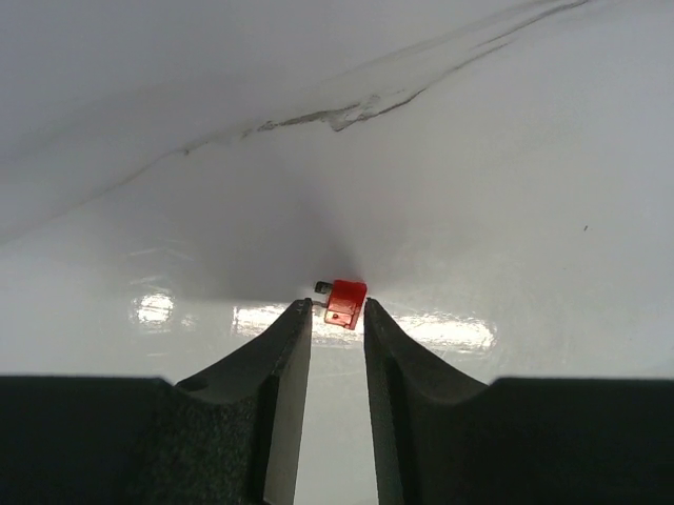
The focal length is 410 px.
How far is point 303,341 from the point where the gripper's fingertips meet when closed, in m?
0.025

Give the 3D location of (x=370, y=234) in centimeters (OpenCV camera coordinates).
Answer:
(1.2, -0.7, 15.2)

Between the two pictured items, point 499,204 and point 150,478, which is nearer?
point 150,478

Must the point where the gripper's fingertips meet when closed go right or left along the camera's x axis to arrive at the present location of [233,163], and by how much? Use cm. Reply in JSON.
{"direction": "left", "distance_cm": 2.8}

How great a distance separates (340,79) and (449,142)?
43 mm

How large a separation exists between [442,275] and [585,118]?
75mm

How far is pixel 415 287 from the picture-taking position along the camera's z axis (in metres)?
0.163

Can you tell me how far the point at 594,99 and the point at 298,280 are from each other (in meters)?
0.124

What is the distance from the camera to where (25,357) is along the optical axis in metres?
0.154

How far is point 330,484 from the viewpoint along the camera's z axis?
19.6cm

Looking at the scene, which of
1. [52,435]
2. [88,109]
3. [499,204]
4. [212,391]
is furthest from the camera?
[499,204]

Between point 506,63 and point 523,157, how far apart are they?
0.108 ft

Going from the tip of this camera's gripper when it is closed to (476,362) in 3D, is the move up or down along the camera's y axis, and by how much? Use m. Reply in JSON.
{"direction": "down", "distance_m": 0.029}

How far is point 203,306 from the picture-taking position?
155 millimetres

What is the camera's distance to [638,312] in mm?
181

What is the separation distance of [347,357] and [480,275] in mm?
64

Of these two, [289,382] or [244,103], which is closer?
[289,382]

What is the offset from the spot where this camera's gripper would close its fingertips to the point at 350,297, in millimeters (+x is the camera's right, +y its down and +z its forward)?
(11, -2, 3)

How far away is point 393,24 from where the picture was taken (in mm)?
127

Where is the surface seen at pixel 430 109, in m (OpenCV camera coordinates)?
(0.031, -0.049, 0.138)

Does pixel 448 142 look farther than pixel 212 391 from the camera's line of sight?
Yes

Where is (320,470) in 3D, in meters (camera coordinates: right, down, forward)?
(-0.008, 0.101, 0.192)

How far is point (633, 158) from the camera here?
0.504ft

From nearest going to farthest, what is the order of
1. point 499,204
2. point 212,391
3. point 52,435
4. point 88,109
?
point 52,435, point 212,391, point 88,109, point 499,204

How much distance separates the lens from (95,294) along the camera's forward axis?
148 millimetres

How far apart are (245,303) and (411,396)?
102 millimetres

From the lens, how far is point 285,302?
0.158 m
